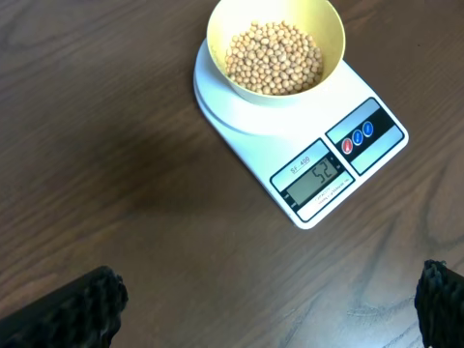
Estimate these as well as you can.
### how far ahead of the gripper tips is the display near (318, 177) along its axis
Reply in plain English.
0.203 meters ahead.

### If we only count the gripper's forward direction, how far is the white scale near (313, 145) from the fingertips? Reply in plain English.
About 0.220 meters along the axis.

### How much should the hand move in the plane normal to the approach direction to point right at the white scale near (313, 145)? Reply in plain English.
Move 0.041 meters to the right and 0.038 meters down.

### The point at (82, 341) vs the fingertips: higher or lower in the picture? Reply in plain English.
The point at (82, 341) is lower in the picture.

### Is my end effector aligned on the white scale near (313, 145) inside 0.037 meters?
Nope

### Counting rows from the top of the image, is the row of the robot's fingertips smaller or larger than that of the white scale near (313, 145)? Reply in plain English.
The row number is larger for the robot's fingertips.

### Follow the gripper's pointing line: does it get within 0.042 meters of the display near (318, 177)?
Nope

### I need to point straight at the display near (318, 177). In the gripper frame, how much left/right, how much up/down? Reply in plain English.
The alignment correction needed for the display near (318, 177) in the gripper's frame is 0.045 meters to the right and 0.065 meters down.

